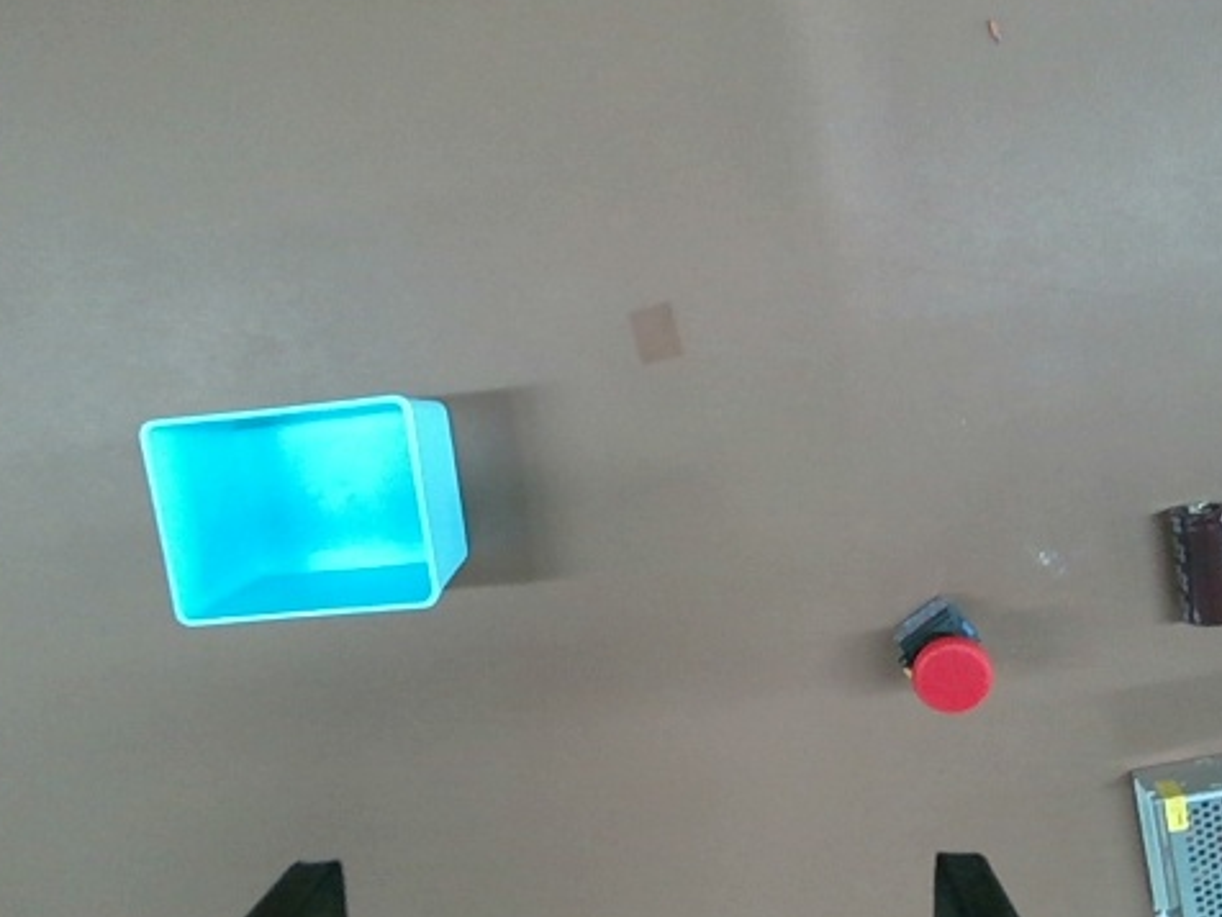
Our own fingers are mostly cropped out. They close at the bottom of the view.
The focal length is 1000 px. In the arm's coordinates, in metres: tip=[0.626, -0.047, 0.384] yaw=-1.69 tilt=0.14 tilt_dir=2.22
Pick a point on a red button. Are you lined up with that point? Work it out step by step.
Red button: at (953, 666)
Where the gripper would land: (760, 487)
Gap right in the image ≈ 0.097 m
Gap up in the image ≈ -0.076 m
Image right, in the arm's axes = (cos(yaw), sin(yaw)) = (cos(-1.69), sin(-1.69)) = (-0.119, -0.993)
Image up, in the arm's axes = (-sin(yaw), cos(yaw)) = (0.993, -0.119)
Move = gap right * image right + gap up * image up = 0.097 * (-0.119, -0.993) + (-0.076) * (0.993, -0.119) = (-0.087, -0.087) m
Target = tip + move = (0.626, -0.047) + (-0.087, -0.087) = (0.539, -0.134) m
Length of the move = sqrt((-0.087)^2 + (-0.087)^2) = 0.123 m
Lined up (within 0.02 m)? 0.123 >= 0.02, so no
